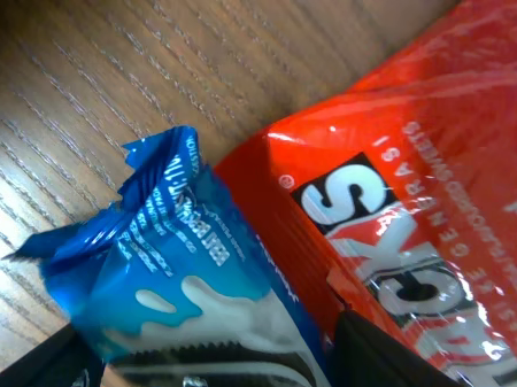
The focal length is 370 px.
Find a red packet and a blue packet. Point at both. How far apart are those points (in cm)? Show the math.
Red packet: pixel (406, 188), depth ≈ 8.7 cm
Blue packet: pixel (166, 281), depth ≈ 7.1 cm
Difference in the image plane ≈ 5.7 cm
Depth difference = 8.7 − 7.1 = 1.6 cm
Straight-line distance = √(difference in the image plane² + depth difference²) = √(5.7² + 1.6²) = 5.9 cm
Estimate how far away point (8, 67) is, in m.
0.097
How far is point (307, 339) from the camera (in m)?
0.079
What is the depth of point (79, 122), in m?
0.101
